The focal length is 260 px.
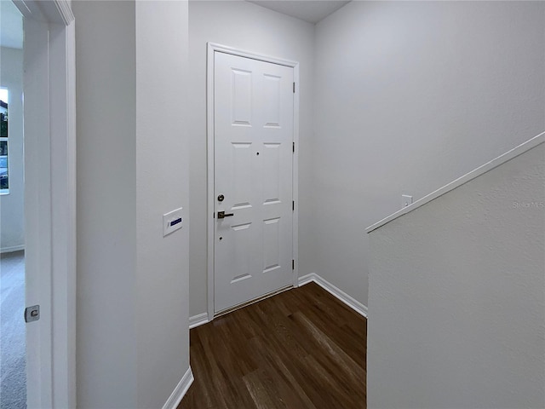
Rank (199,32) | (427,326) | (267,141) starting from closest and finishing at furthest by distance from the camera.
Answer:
(427,326), (199,32), (267,141)

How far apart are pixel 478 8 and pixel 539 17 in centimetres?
32

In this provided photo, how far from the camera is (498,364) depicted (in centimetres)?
68

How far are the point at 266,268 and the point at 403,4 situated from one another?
8.01 ft

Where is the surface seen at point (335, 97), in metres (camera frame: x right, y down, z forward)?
(0.61, -1.03, 2.56)

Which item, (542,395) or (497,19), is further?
(497,19)

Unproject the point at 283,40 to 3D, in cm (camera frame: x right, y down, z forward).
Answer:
(10, -157, 253)

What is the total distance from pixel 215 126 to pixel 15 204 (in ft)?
4.63

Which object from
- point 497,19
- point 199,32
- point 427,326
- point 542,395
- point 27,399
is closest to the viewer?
point 542,395

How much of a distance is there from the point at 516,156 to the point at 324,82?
233 centimetres

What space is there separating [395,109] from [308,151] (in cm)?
100

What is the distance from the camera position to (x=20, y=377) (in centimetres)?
152

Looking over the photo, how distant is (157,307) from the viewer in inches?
50.9

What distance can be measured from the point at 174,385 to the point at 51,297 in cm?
88

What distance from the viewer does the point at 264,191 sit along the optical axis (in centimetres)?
256

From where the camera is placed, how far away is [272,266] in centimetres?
270

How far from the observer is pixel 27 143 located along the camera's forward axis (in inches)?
37.9

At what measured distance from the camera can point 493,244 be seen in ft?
2.20

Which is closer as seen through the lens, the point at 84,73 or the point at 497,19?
the point at 84,73

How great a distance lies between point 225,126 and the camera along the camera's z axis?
2258 mm

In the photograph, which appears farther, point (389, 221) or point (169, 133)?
point (169, 133)

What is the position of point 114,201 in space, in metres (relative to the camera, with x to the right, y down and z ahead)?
(-0.65, -0.01, 1.09)

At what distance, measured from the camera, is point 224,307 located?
94.5 inches
